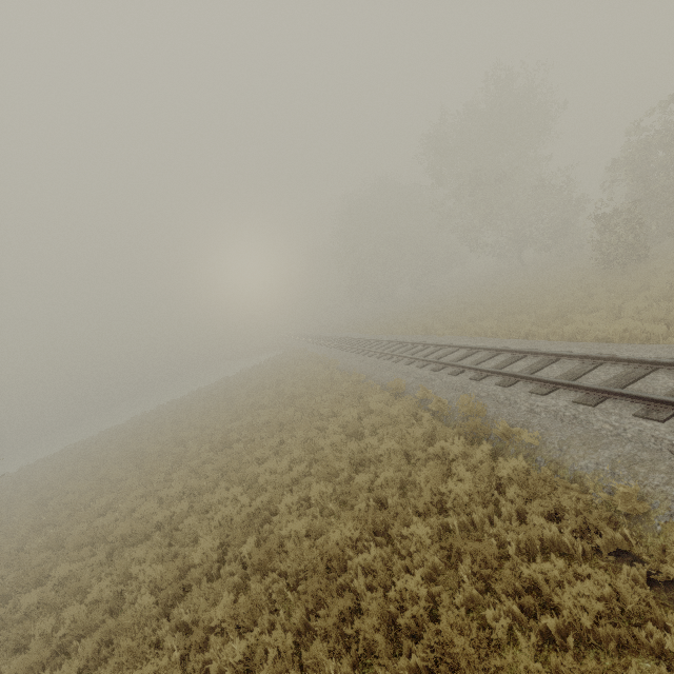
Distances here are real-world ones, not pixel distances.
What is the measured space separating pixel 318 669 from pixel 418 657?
1.35 m

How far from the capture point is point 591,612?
391 cm

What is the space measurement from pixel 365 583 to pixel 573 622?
294cm

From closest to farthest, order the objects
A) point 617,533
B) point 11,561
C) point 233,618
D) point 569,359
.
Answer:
1. point 617,533
2. point 233,618
3. point 569,359
4. point 11,561

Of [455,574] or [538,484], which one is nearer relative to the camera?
[455,574]

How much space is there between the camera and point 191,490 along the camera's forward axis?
11734 mm

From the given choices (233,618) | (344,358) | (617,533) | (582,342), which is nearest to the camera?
(617,533)

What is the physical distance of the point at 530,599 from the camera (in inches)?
171

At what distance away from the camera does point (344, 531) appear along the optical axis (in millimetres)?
6438

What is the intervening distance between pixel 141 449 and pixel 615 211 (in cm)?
3167

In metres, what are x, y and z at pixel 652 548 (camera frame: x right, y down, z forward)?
(4.10, 2.75, 4.38)

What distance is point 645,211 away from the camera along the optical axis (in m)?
21.3

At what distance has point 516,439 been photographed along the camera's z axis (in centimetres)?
731

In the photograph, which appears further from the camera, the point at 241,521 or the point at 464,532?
the point at 241,521

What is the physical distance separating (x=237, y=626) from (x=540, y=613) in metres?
5.00

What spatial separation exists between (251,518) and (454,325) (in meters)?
16.1

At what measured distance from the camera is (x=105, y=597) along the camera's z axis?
8.16 meters

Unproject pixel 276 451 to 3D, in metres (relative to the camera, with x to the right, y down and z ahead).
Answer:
(-2.31, 4.37, 12.88)

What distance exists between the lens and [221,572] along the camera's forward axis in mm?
7234

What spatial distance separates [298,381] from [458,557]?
1733cm

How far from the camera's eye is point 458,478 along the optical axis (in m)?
6.87
